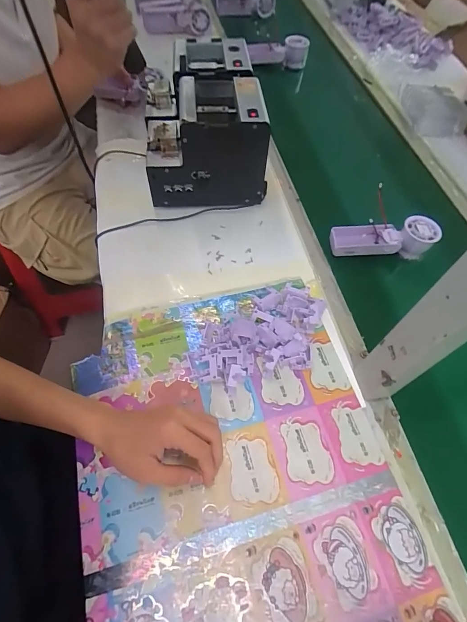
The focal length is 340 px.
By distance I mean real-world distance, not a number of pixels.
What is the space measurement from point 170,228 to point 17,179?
47.6 cm

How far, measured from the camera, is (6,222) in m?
0.82

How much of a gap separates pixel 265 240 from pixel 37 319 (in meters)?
0.95

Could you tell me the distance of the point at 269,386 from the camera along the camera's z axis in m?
0.43

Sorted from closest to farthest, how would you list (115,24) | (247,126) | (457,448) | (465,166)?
(247,126), (115,24), (457,448), (465,166)

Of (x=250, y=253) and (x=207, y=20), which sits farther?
(x=207, y=20)

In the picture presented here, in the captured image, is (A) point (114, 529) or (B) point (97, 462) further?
(B) point (97, 462)

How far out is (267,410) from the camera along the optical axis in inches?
16.26

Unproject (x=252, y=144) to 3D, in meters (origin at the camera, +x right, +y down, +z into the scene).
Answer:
(0.029, -0.249, 0.519)

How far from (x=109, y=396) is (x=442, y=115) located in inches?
33.68

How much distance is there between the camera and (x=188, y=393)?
16.60 inches

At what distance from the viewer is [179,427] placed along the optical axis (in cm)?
34.1

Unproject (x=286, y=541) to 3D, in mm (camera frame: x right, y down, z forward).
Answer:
(54, 237, 345)

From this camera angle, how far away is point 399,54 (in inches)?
33.37

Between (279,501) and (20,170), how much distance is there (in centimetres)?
86.7

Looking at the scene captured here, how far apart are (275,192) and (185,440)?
44.5 centimetres

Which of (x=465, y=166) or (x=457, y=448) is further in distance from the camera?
(x=465, y=166)

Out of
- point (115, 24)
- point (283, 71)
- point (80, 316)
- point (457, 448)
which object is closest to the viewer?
point (115, 24)

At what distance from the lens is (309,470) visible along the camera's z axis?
1.244 ft

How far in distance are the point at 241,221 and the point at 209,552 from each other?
0.46 metres

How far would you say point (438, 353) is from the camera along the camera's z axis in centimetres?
31.8

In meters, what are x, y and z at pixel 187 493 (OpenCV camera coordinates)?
(-0.050, 0.197, 0.366)

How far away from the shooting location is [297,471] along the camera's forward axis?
37.9cm
